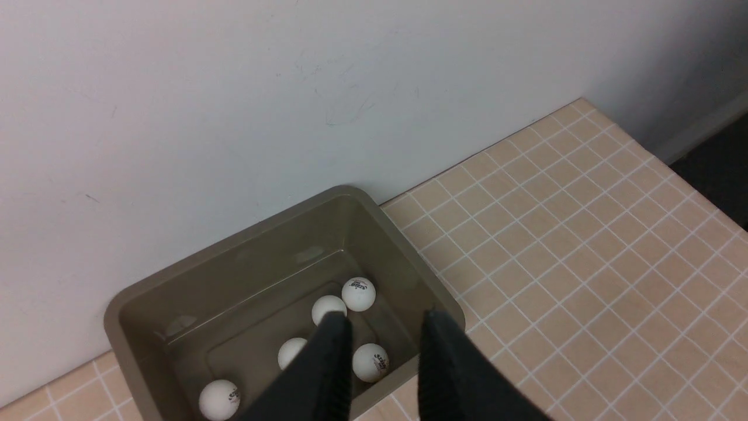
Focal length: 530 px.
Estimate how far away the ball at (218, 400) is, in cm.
51.7
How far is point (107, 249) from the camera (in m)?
0.47
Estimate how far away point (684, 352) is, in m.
0.64
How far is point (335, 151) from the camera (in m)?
0.57
